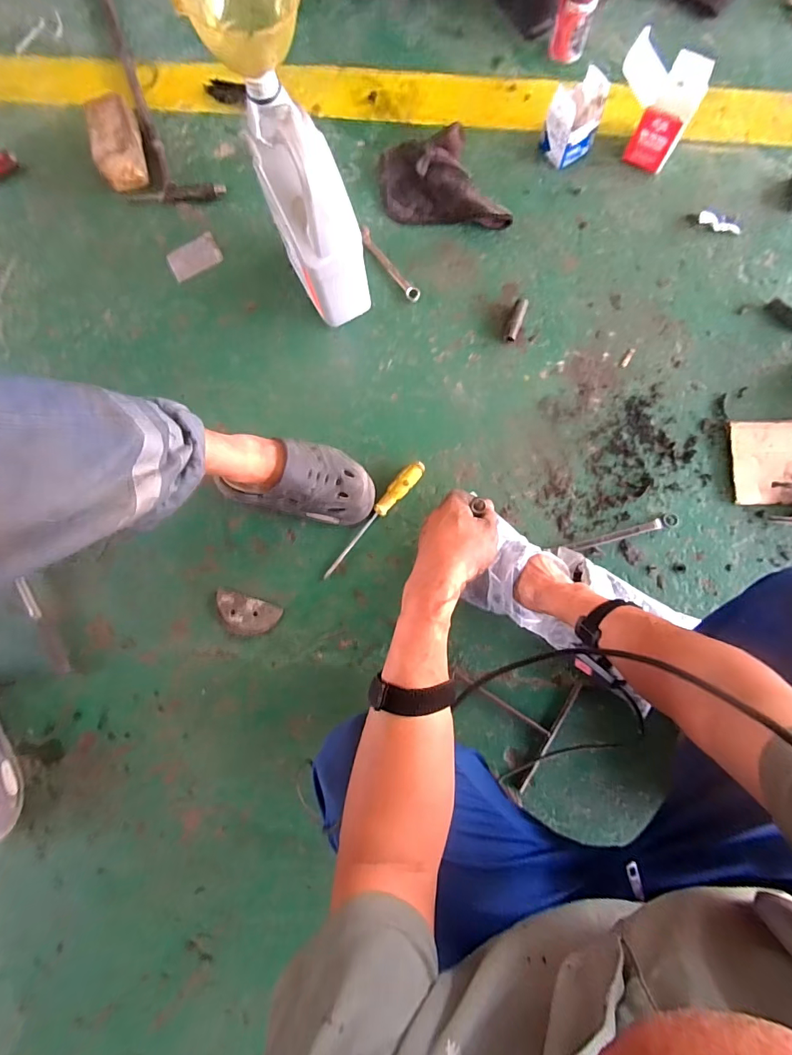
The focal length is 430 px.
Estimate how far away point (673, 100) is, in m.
0.694
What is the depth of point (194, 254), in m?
0.833
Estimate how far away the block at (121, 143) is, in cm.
83.6
